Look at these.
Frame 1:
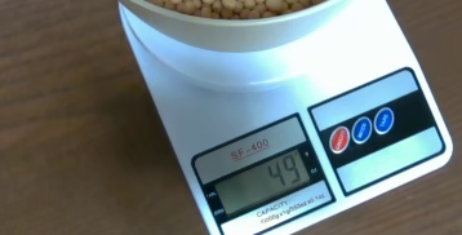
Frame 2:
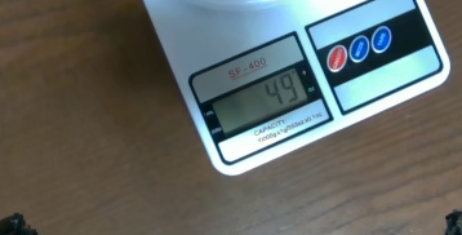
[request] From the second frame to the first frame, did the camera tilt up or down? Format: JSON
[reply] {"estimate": "up"}
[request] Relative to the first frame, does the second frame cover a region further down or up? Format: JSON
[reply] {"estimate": "down"}
